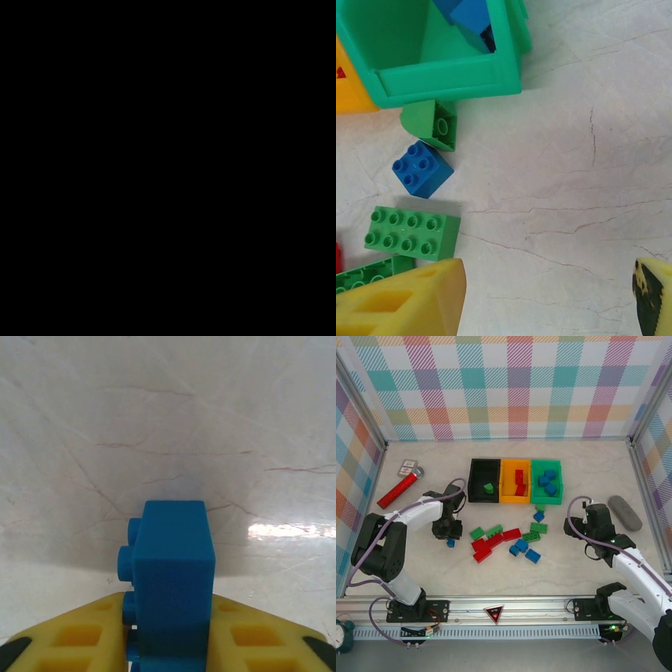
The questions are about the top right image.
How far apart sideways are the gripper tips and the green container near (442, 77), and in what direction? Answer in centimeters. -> left by 7.5 cm
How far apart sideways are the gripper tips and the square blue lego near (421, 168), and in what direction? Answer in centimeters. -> left by 9.1 cm
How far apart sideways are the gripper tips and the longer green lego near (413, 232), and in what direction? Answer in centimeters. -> left by 9.4 cm
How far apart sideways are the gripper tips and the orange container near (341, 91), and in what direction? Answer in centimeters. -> left by 16.5 cm
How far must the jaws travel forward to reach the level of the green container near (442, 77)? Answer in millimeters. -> 137 mm
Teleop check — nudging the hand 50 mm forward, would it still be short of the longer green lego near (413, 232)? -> yes
